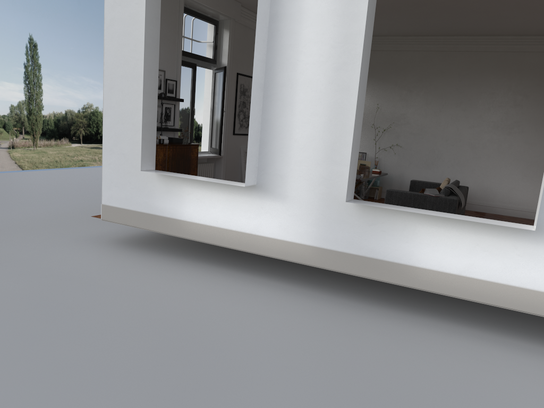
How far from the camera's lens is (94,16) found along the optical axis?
1063 cm

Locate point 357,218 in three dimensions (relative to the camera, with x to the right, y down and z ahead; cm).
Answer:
(99, 4, 545)

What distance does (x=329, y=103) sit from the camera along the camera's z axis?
213 inches

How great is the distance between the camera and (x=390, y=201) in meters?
8.60

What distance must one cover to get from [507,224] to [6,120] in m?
8.94

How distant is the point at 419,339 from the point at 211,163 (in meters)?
6.30

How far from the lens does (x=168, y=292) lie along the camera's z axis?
220 inches

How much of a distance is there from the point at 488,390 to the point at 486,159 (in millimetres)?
8197

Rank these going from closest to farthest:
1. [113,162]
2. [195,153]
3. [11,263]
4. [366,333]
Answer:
[366,333]
[11,263]
[113,162]
[195,153]

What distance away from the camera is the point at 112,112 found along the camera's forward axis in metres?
6.89

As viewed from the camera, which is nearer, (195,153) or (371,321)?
(371,321)

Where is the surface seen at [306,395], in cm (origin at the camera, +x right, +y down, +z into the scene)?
(27, 142, 369)

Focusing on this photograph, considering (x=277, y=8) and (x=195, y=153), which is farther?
(x=195, y=153)

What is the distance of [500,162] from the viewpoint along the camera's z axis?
35.7ft

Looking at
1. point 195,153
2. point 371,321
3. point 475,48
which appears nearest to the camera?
point 371,321

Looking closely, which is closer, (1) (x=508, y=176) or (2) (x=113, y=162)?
(2) (x=113, y=162)

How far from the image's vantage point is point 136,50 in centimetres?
654

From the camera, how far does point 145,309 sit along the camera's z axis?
5.04 m

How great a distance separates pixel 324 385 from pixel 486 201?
28.9 ft

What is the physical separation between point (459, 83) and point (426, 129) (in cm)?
128

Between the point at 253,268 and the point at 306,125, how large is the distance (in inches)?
90.2

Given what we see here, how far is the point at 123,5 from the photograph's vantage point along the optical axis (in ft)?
21.4

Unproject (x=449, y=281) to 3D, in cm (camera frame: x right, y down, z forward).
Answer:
(192, 73, 509)
